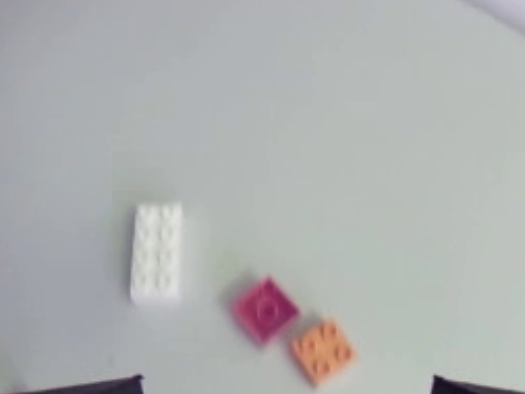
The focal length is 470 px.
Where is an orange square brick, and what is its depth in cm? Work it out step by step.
Location: (322, 351)
Endpoints: (308, 329), (337, 373)
Apparent size = √((337 − 308)² + (373 − 329)²) = 53 px
Real size ≈ 3.2 cm
Depth = focal length × real size ÷ apparent size = 470 × 3.2 ÷ 53 = 28.4 cm
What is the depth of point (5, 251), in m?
0.31
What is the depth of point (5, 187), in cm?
32.4
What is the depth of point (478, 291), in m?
0.33
